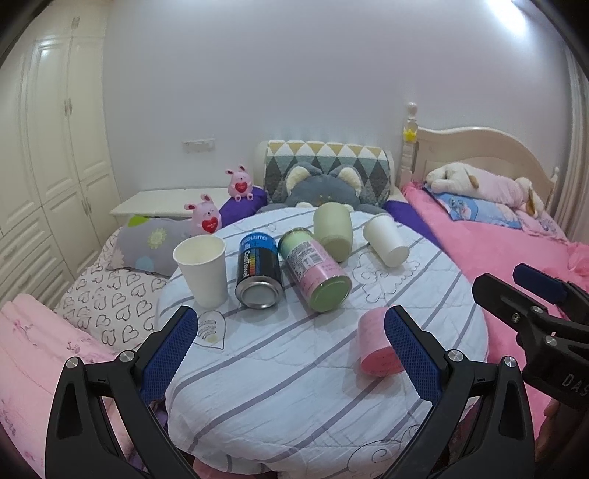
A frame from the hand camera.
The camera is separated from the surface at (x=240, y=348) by 10.0 in.
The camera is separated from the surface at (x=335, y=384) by 8.4 in.
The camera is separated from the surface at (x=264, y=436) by 6.4 in.
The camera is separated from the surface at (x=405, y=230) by 20.0 in.
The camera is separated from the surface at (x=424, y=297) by 12.6 in.
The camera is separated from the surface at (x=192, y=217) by 27.6 in.
